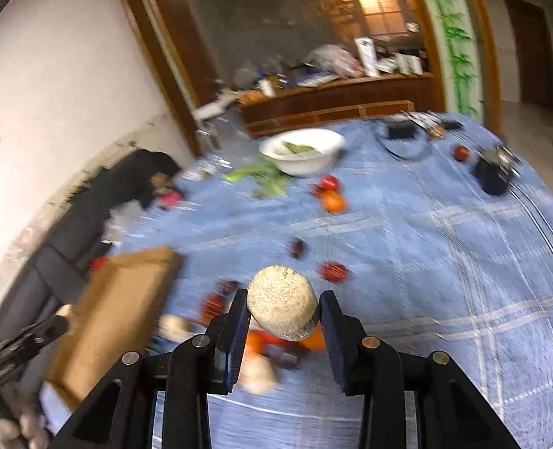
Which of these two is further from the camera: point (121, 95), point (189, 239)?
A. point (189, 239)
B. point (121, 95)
B
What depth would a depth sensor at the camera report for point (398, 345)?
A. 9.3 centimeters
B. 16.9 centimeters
B
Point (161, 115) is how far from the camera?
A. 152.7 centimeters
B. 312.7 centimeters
A
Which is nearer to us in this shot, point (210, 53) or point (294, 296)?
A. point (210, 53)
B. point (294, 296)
B
